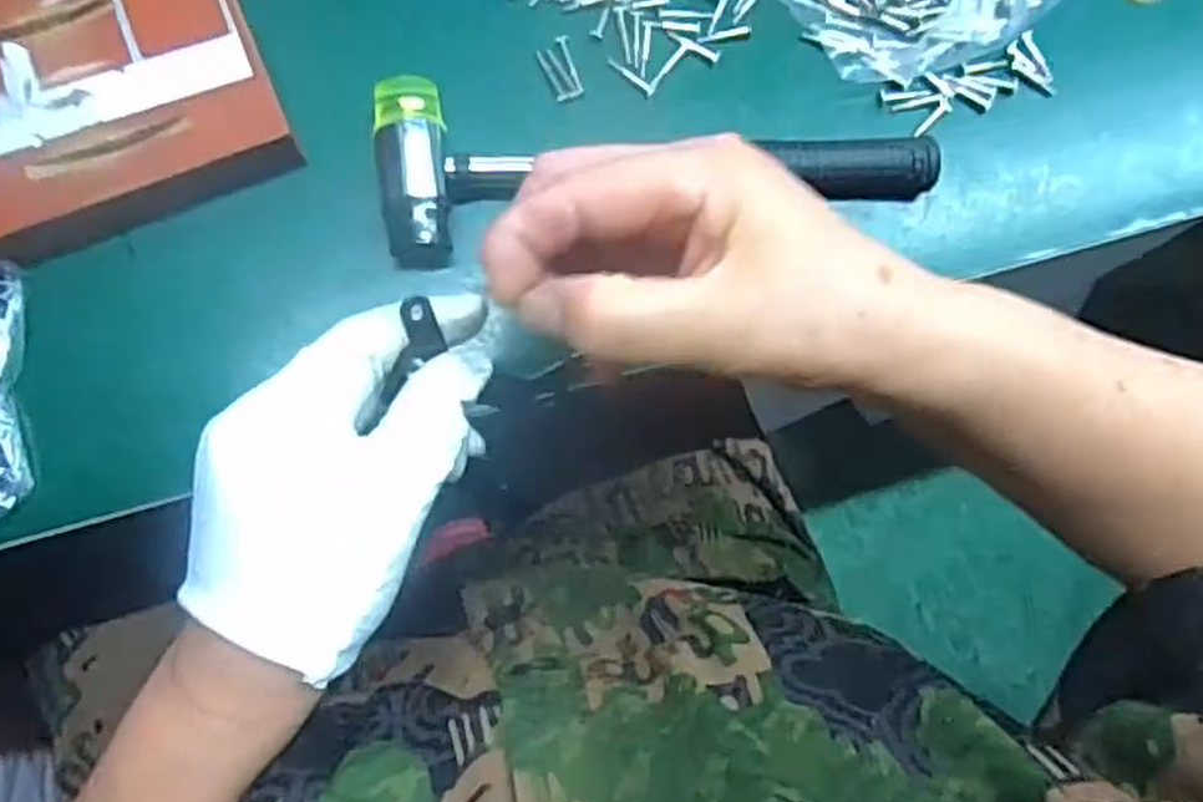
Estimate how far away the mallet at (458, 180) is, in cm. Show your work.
Edge pixels: (373, 115), (940, 180)
Actual size ≈ 24.5 cm
Size in pixels = √((940 - 373)² + (180 - 115)²) = 571 px
Focal length ≈ 910 px
Distance from the camera = focal length × actual size / size in pixels = 910 × 24.5 / 571 = 39.0 cm
